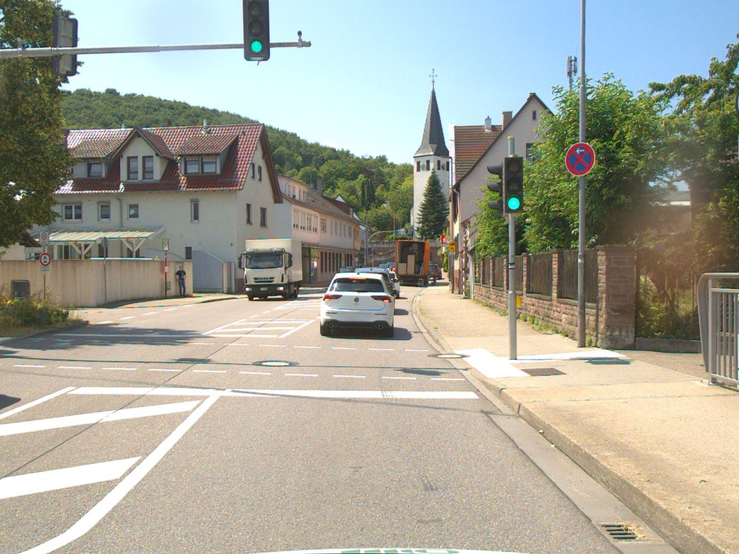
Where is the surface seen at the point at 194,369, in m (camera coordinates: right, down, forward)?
(-2.61, 1.32, 11.11)

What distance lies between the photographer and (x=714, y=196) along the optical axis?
43.3ft

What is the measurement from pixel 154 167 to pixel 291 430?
157ft

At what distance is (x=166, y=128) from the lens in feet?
185

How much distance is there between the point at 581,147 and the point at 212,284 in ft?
126

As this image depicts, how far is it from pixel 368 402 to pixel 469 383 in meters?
2.05

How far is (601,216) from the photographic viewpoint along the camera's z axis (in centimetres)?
1529

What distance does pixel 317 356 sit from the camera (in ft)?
43.0

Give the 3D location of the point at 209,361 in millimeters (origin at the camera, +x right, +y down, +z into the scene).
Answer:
(-2620, 1319, 12200)

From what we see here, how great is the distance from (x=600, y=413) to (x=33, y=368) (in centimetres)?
820

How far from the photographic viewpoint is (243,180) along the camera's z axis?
50.8 m

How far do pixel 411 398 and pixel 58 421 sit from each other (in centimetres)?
390

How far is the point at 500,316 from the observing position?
22385 millimetres

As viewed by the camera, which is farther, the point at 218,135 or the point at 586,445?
the point at 218,135

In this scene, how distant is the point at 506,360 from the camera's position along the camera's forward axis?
491 inches

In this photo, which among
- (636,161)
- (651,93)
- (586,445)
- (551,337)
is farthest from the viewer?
(651,93)

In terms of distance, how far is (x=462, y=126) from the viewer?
231 ft

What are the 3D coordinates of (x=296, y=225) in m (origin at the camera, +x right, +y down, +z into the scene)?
(-6.52, -4.39, 66.23)

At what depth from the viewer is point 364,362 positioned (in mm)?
12484

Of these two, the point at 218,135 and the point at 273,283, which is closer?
the point at 273,283

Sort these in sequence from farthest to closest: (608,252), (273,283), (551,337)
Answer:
(273,283) → (551,337) → (608,252)

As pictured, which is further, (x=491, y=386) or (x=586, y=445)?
(x=491, y=386)

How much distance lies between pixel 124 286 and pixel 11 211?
1518 centimetres
